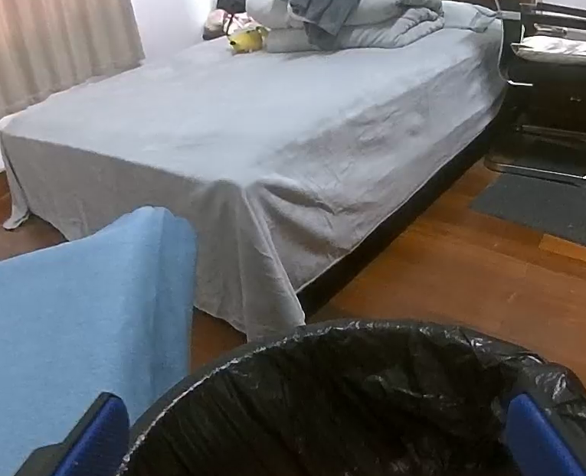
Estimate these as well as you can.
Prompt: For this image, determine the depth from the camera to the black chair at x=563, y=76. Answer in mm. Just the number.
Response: 1360

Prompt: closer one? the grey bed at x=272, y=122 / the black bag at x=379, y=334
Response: black bag

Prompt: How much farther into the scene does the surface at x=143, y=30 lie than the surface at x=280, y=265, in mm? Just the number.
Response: 1906

